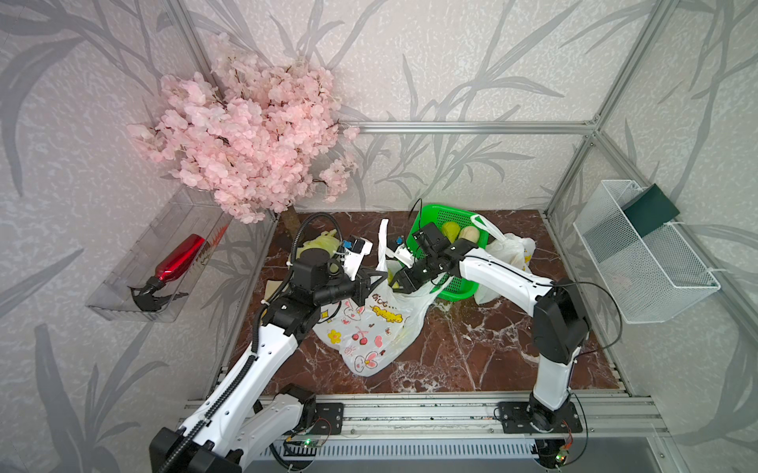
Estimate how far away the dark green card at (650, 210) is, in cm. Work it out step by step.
True size ≈ 9.7 cm
Endpoints: (639, 194), (660, 225)
Size in pixels = √((660 - 639)² + (225 - 194)²) = 37 px
Focal length ≈ 290 px
Distance from the camera = focal length × true size / size in pixels = 290 × 9.7 / 37 = 76.0 cm
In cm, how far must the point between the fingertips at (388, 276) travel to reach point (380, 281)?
2.4
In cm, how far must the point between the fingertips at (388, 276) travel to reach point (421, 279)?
9.9
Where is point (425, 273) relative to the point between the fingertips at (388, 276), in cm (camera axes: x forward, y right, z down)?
3.6, 9.3, -0.1
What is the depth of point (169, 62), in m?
0.723
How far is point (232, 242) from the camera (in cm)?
99.7
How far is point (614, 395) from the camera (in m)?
0.810
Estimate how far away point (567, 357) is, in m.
0.491
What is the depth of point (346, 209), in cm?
126.3
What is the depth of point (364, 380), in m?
0.814
